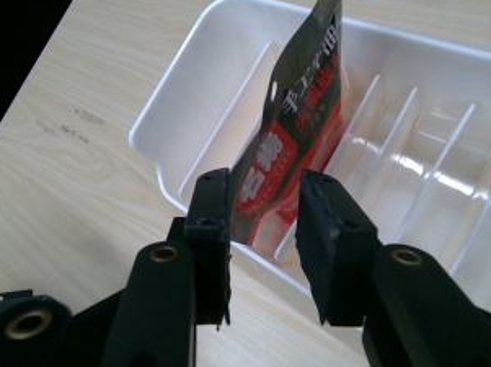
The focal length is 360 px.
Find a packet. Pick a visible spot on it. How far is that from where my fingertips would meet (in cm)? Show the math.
Where the fingertips would meet: pixel (257, 191), depth: about 11.2 cm
Packet: pixel (294, 142), depth: about 16.7 cm
Ahead = object depth - fingertip depth = 16.7 - 11.2 = 5.5 cm
Right of the fingertips: about 2.2 cm
Down from the fingertips: about -2.0 cm
Total distance = sqrt(ahead^2 + right^2 + down^2) = sqrt(5.5^2 + 2.2^2 + (-2.0)^2) = 6.3 cm
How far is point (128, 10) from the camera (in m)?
0.411
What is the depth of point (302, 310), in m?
0.247
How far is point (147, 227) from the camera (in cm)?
31.7
